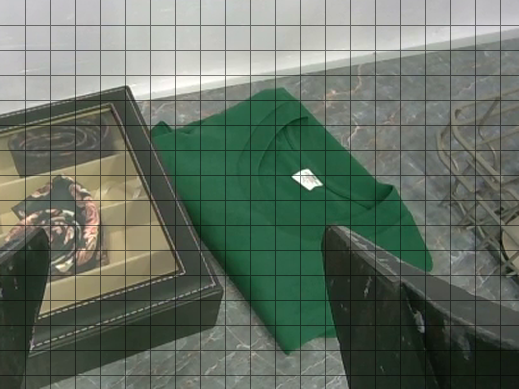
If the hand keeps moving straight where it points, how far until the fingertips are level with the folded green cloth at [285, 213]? 210 mm ahead.
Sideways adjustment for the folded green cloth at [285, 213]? Just about 98 mm to the right.
